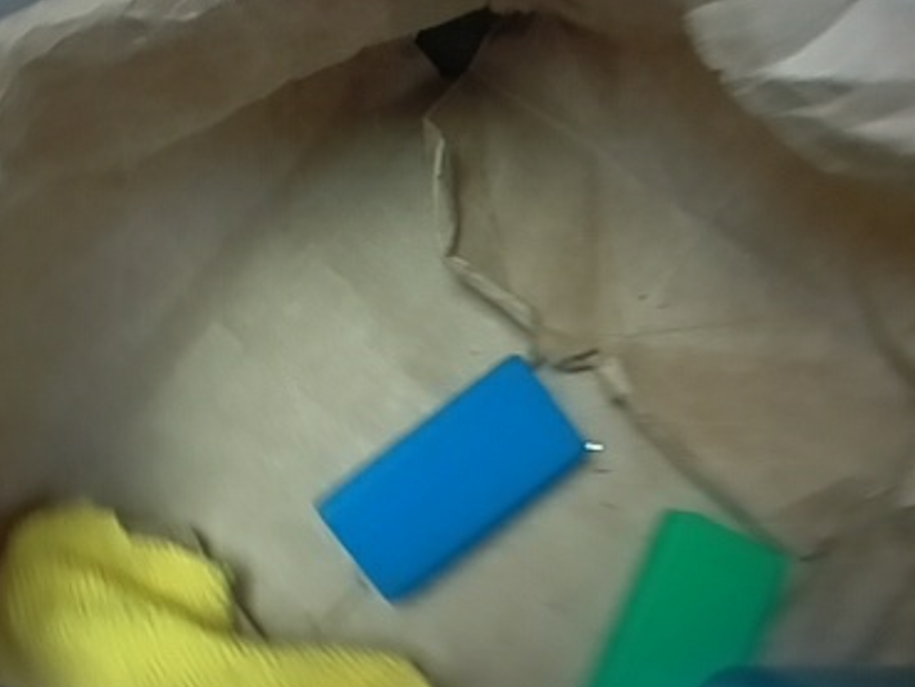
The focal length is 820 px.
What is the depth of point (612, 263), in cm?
20.9
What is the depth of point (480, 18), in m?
0.199
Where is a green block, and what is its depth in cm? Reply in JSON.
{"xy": [678, 638], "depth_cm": 18.4}
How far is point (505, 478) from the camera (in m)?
0.192
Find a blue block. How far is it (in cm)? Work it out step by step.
Position in the image: (451, 475)
Endpoints: (354, 558), (555, 401)
Span in the image = sqrt((555 - 354)**2 + (558 - 401)**2) = 255 px
True span ~ 6.0 cm
Distance = focal length * true span / span in the image = 820 * 6.0 / 255 = 19.3 cm
